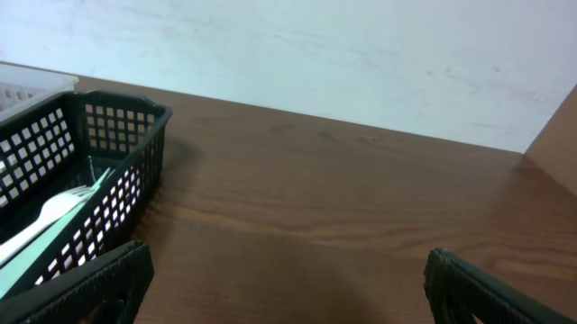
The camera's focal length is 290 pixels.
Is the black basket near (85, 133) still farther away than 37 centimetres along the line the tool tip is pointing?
no
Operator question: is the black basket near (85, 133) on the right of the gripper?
no
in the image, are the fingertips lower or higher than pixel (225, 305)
higher
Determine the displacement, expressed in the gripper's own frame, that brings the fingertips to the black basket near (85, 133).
left: 24.6 centimetres; down: 4.5 centimetres; forward: 26.1 centimetres
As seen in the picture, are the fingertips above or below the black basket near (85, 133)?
below
